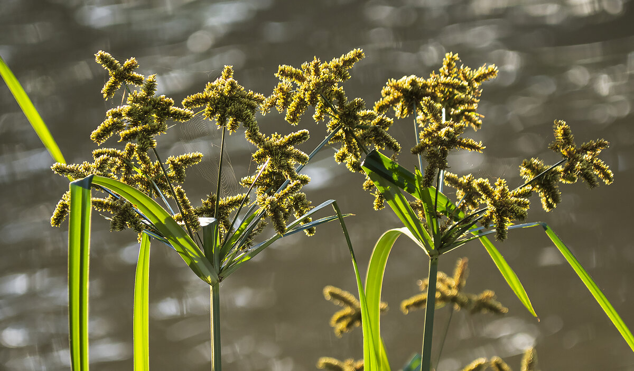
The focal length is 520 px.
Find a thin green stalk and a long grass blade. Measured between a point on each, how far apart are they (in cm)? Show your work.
Thin green stalk: pixel (217, 202), depth ≈ 39.6 cm
Long grass blade: pixel (164, 227), depth ≈ 36.1 cm
Difference in the image plane ≈ 3.5 cm
Depth difference = 39.6 − 36.1 = 3.5 cm
Straight-line distance = √(difference in the image plane² + depth difference²) = √(3.5² + 3.5²) = 4.9 cm
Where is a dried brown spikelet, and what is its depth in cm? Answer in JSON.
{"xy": [580, 157], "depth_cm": 40.2}
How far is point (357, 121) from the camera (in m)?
0.402
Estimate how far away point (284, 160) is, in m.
0.365
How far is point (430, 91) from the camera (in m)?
0.434
